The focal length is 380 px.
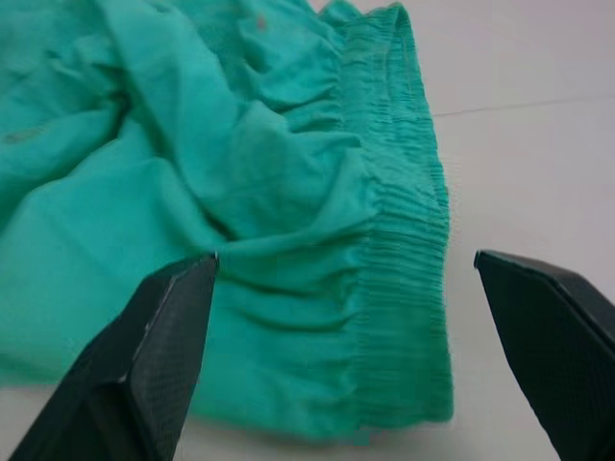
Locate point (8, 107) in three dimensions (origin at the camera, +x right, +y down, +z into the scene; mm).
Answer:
(-124, -51, 155)

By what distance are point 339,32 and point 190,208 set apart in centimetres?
13.7

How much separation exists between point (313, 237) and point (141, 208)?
0.205 feet

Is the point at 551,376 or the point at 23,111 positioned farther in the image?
the point at 23,111

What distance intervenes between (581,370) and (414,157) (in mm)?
96

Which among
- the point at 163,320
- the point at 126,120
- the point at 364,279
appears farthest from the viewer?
the point at 126,120

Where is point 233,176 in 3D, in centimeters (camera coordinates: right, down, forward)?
(-2.6, -1.8, 13.0)

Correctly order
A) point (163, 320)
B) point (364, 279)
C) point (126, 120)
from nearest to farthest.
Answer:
point (163, 320)
point (364, 279)
point (126, 120)

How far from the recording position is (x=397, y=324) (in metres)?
0.112

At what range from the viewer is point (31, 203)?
11.8 centimetres

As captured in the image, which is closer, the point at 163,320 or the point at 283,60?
the point at 163,320

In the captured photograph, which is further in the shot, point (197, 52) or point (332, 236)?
point (197, 52)

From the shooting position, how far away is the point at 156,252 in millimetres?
122

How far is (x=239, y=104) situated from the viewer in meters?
0.153

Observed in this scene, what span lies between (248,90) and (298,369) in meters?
0.113

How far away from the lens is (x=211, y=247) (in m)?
0.119

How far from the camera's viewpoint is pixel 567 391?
0.067 meters

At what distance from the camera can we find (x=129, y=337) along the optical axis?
6.1cm

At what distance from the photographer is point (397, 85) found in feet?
0.588

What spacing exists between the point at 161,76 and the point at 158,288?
0.104 metres

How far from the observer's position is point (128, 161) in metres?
0.137

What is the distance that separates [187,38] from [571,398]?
16.8cm

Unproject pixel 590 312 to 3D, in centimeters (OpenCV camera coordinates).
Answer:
(4.8, 1.4, 6.4)
